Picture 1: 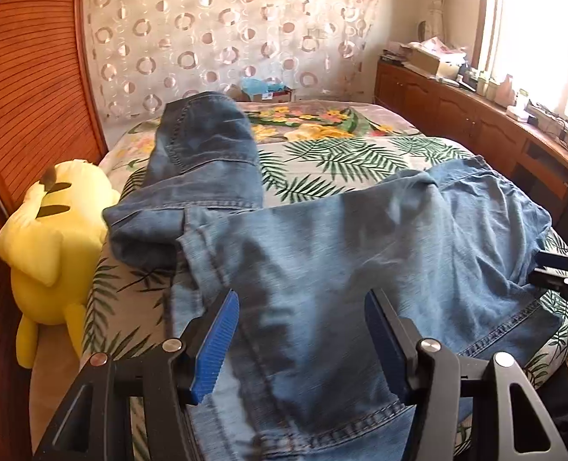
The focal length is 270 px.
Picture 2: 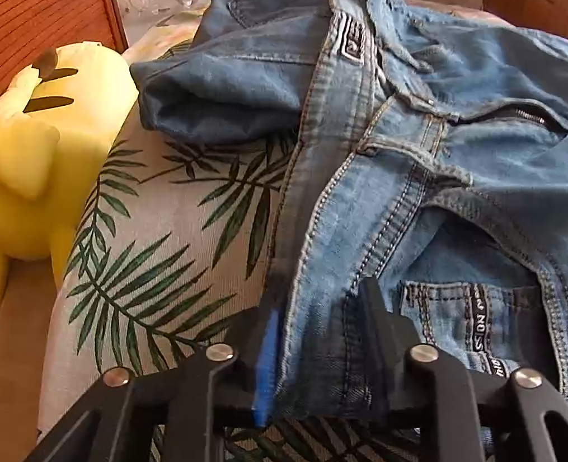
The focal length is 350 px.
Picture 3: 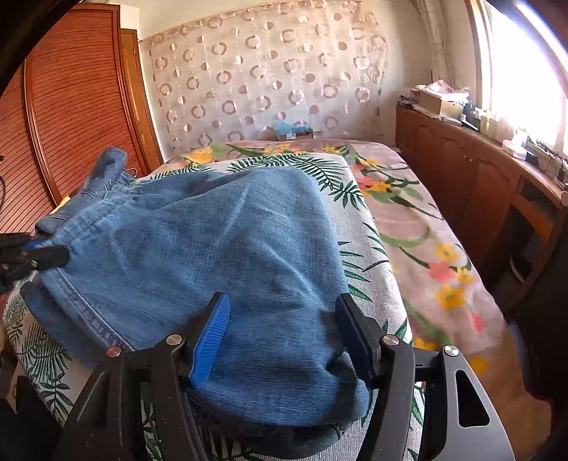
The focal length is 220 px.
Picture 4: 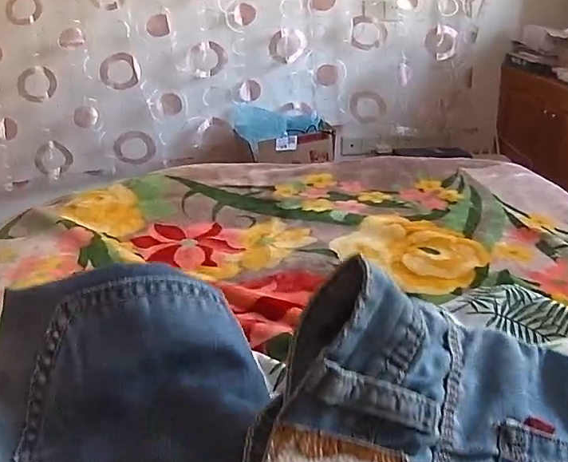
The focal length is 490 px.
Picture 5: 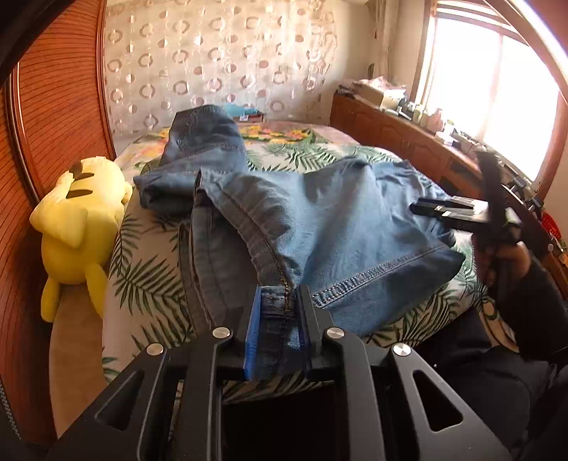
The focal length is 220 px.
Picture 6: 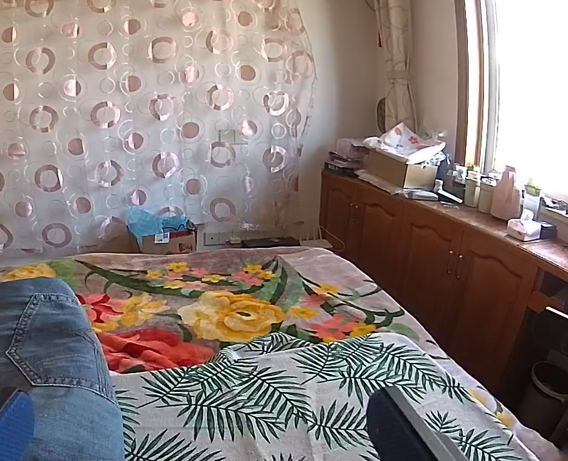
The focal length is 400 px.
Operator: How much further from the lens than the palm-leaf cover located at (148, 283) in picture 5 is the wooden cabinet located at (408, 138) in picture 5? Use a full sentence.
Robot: Behind the palm-leaf cover located at (148, 283) in picture 5, at a greater camera distance, sits the wooden cabinet located at (408, 138) in picture 5, by 1142mm.
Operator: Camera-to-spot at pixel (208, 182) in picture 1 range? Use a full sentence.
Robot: Relative to the camera, the spot at pixel (208, 182) in picture 1 sits at a depth of 258mm.
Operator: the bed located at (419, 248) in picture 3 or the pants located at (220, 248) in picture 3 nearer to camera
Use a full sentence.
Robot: Of the bed located at (419, 248) in picture 3 and the pants located at (220, 248) in picture 3, the shallower in depth is the pants.
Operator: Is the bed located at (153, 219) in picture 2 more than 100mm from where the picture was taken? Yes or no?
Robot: yes
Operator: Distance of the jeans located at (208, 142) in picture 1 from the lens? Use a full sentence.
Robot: The jeans located at (208, 142) in picture 1 is at a depth of 321mm.
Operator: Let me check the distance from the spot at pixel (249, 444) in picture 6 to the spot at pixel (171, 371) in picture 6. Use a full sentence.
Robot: The Euclidean distance from the spot at pixel (249, 444) in picture 6 to the spot at pixel (171, 371) in picture 6 measures 156mm.
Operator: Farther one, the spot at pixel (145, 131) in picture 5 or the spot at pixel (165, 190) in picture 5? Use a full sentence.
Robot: Of the spot at pixel (145, 131) in picture 5 and the spot at pixel (165, 190) in picture 5, the one with the larger depth is the spot at pixel (145, 131) in picture 5.
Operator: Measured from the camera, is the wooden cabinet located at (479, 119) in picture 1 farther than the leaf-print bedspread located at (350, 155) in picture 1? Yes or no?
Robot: yes
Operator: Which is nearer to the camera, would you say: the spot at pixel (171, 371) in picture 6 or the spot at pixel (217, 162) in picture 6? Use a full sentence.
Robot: Measured from the camera, the closer of the spot at pixel (171, 371) in picture 6 and the spot at pixel (217, 162) in picture 6 is the spot at pixel (171, 371) in picture 6.
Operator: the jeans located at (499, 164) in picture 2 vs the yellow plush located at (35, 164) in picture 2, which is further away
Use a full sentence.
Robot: Checking the jeans located at (499, 164) in picture 2 against the yellow plush located at (35, 164) in picture 2, the farther from the camera turns out to be the yellow plush.
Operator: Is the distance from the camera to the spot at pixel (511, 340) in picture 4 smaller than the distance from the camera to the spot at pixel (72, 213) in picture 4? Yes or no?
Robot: yes
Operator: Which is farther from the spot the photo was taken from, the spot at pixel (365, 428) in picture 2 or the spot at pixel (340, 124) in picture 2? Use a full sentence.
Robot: Of the spot at pixel (365, 428) in picture 2 and the spot at pixel (340, 124) in picture 2, the one sitting further away is the spot at pixel (340, 124) in picture 2.
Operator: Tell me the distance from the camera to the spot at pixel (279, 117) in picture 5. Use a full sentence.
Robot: Judging by eye, the spot at pixel (279, 117) in picture 5 is 1941mm from the camera.
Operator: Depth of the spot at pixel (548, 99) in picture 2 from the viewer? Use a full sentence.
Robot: The distance between the lens and the spot at pixel (548, 99) in picture 2 is 207mm.
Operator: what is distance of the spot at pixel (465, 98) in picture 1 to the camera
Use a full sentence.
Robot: From the lens, the spot at pixel (465, 98) in picture 1 is about 1195mm away.
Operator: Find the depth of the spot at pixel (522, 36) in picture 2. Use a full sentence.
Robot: The camera depth at the spot at pixel (522, 36) in picture 2 is 247mm.
